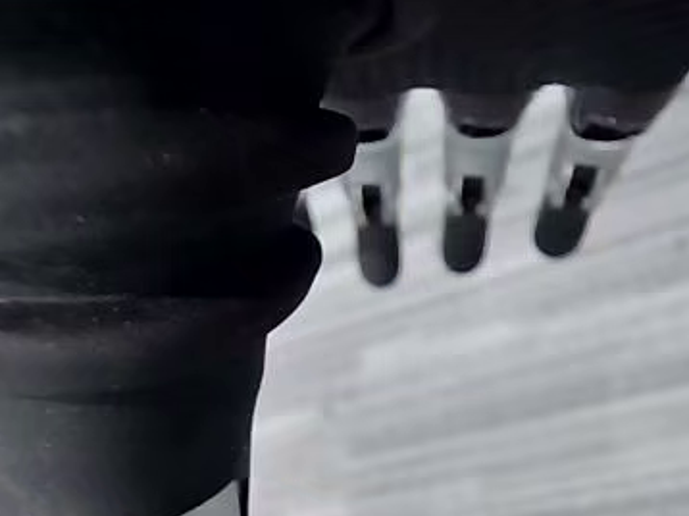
- Is pixel (235,380) in excess of 11 cm from the lens? (Y/N)
- N
- Less than 3 cm between the lens and pixel (106,83)? (Y/N)
- N
- Say the depth of pixel (162,232). Answer in a sentence.
- That's 5.6 cm.
- Let me know the depth of pixel (358,341). Tell me briefly.
- About 60.2 cm from the camera.
